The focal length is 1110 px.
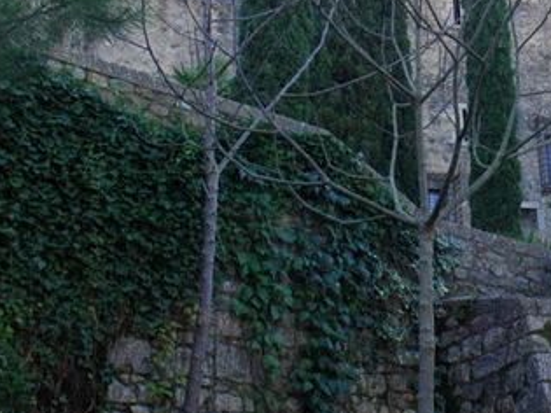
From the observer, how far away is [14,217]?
6796 millimetres

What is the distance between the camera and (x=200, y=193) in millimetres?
7676

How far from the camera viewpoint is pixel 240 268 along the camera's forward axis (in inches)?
306

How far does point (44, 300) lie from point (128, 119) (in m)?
1.40

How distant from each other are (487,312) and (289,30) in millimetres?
5198

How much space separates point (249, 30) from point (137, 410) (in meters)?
6.59

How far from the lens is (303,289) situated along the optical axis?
8.01m

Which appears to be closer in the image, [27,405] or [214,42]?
[27,405]

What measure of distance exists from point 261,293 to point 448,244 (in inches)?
83.4

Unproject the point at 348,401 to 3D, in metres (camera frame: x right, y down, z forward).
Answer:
(0.53, 1.37, 8.00)

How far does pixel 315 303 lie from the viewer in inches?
314

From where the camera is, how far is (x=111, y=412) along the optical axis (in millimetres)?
6902

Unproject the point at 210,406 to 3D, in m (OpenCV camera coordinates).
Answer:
(-0.39, 1.26, 7.30)

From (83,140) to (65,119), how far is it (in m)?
0.17

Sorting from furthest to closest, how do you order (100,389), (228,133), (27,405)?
1. (228,133)
2. (100,389)
3. (27,405)

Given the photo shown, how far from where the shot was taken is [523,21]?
65.2ft

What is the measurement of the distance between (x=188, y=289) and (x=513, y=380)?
2326 millimetres

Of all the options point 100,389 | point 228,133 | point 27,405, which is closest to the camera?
point 27,405

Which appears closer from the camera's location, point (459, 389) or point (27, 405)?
point (27, 405)

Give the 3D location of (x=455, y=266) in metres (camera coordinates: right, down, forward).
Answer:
(1.52, 0.51, 9.36)

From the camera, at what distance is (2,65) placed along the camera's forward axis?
233 inches

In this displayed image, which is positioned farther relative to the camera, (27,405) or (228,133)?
(228,133)

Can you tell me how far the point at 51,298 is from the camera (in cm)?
680
